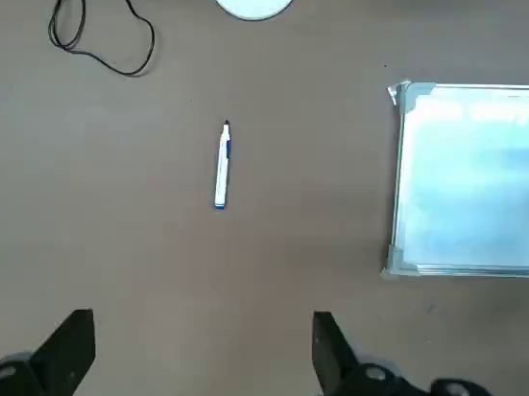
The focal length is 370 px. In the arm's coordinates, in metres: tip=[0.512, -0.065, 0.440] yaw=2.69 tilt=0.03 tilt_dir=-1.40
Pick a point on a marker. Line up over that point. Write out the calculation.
Marker: at (222, 166)
Going straight down, the gripper lands at: (229, 200)
Error right in the picture ≈ -0.011 m
Error up in the picture ≈ 0.053 m
Picture right, in the arm's axes = (cos(yaw), sin(yaw)) = (cos(2.69), sin(2.69)) = (-0.900, 0.436)
Picture up, in the arm's axes = (-sin(yaw), cos(yaw)) = (-0.436, -0.900)
Move = error right · picture right + error up · picture up = -0.011 · (-0.900, 0.436) + 0.053 · (-0.436, -0.900) = (-0.013, -0.052) m
New position = tip + move = (0.512, -0.065) + (-0.013, -0.052) = (0.499, -0.117) m
Distance to move = √((-0.013)² + (-0.052)²) = 0.054 m
Lined up to begin with (within 0.02 m)? 0.054 ≥ 0.02, so no
